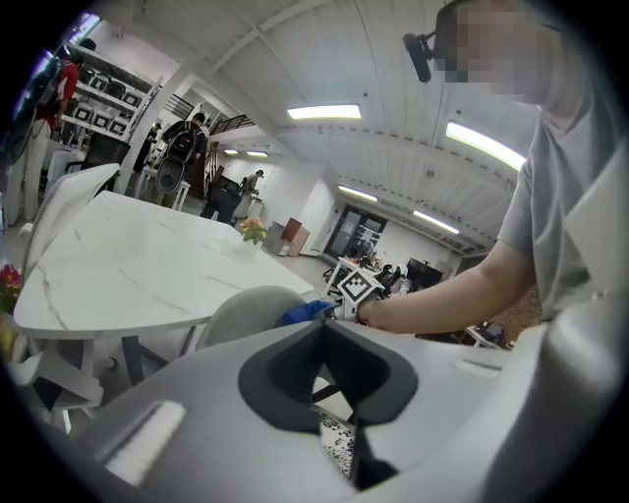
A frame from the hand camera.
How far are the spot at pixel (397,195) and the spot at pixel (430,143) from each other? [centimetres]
around 214.0cm
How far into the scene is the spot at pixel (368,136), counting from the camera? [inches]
around 80.5in
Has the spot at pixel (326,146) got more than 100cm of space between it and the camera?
yes
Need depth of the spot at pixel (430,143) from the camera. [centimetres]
around 156.8cm
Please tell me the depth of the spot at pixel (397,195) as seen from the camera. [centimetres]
around 364.1cm
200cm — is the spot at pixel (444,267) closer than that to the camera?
no
